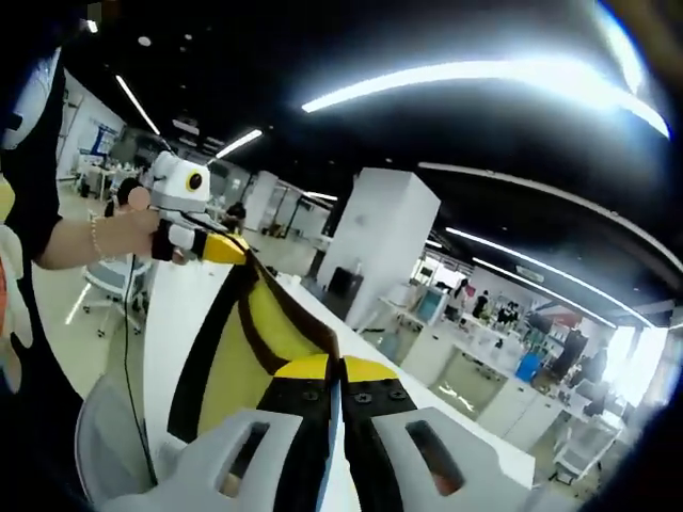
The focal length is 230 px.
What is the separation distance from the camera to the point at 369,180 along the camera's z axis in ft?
11.391

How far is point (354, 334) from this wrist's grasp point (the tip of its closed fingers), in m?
1.305

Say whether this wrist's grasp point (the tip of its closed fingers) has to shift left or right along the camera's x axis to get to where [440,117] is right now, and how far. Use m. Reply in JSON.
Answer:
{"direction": "right", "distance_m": 1.019}

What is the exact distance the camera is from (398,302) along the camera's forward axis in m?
2.697

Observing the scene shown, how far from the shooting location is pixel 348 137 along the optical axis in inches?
117.32

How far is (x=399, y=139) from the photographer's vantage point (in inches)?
99.28

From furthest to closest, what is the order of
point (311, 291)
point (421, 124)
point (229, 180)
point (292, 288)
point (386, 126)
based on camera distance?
1. point (229, 180)
2. point (311, 291)
3. point (386, 126)
4. point (421, 124)
5. point (292, 288)

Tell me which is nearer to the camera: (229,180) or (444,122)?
(444,122)

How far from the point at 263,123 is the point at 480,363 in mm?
6282

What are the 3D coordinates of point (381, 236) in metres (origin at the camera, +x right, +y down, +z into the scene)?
(0.605, -0.285, 3.057)

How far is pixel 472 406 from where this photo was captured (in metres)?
2.121

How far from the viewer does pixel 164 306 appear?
727 millimetres

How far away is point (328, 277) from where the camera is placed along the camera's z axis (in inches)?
141.13

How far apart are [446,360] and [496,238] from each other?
3.160 metres

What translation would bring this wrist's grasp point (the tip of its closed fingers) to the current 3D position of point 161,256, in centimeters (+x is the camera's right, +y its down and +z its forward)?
(-25.0, -5.6, 11.2)

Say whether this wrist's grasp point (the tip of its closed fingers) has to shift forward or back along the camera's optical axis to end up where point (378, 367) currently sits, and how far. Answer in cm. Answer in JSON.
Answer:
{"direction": "back", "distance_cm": 3.4}

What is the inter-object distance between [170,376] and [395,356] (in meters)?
2.928

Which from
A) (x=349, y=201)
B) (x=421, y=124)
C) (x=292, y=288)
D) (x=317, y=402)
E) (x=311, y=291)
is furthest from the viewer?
(x=349, y=201)

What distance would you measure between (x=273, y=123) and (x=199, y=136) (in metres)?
3.457

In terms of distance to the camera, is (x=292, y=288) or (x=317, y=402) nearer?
(x=317, y=402)

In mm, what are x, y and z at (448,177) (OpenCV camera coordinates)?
(1601, -1143, 2829)

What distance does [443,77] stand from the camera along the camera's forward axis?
1032 mm

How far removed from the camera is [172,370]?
0.473m

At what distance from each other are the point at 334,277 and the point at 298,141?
8.403 feet

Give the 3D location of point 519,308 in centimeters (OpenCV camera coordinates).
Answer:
(473.4, 135.2, 436.3)

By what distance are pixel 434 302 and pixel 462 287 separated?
2.491m

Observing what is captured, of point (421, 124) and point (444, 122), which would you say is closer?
point (444, 122)
